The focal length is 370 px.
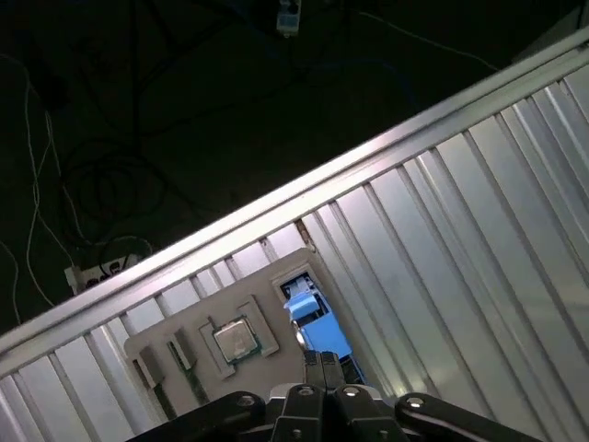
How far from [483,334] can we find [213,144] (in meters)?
1.025

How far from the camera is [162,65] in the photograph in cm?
119.8

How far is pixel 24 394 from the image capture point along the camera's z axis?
14.00 inches

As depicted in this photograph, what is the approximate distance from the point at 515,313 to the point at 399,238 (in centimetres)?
14.4

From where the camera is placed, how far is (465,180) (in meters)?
0.378

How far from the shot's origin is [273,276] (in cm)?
35.6

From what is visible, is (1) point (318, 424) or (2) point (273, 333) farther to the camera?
(2) point (273, 333)

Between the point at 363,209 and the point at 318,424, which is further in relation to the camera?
the point at 363,209

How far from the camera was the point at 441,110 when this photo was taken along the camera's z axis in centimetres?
37.7

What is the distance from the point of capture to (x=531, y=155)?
380 millimetres

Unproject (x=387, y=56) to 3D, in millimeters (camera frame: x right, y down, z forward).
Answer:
(319, -579, 1237)

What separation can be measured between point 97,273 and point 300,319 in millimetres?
1139

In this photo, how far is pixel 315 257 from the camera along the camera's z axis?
0.363m

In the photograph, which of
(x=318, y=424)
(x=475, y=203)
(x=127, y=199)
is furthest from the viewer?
(x=127, y=199)

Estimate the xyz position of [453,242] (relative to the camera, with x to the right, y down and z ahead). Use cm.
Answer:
(16.4, 1.7, 37.5)

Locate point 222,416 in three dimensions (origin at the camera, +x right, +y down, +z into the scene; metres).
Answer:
(-0.020, 0.051, 0.097)

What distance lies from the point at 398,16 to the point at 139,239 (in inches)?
45.66

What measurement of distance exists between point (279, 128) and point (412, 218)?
0.913 meters

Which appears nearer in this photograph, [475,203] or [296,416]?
[296,416]

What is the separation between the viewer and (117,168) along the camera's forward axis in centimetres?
119.2

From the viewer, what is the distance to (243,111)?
1.208m

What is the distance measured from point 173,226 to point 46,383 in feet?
2.829

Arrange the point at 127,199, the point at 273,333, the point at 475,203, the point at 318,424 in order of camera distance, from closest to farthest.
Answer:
the point at 318,424
the point at 273,333
the point at 475,203
the point at 127,199
